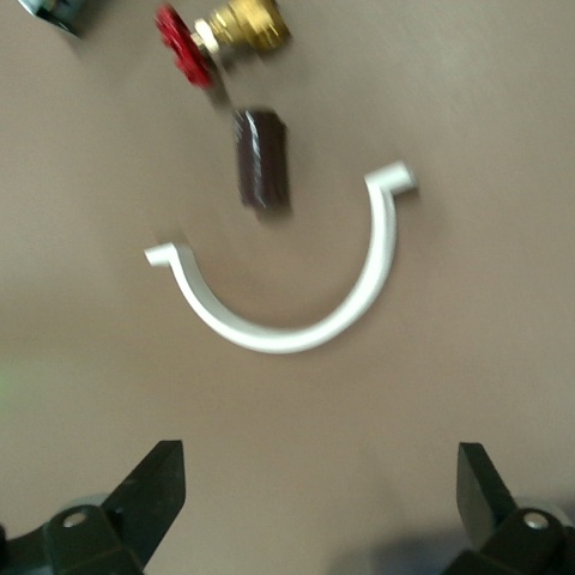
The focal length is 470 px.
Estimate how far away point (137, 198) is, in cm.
36.2
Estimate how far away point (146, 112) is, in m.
0.351
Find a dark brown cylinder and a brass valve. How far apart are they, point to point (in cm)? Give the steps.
Dark brown cylinder: at (260, 157), depth ≈ 30.0 cm
Brass valve: at (232, 29), depth ≈ 29.6 cm
Offset across the image ≈ 8.4 cm
Depth offset = 30.0 − 29.6 = 0.4 cm
Total distance = √(offset across the image² + depth offset²) = √(8.4² + 0.4²) = 8.4 cm
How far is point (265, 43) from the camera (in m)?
0.309
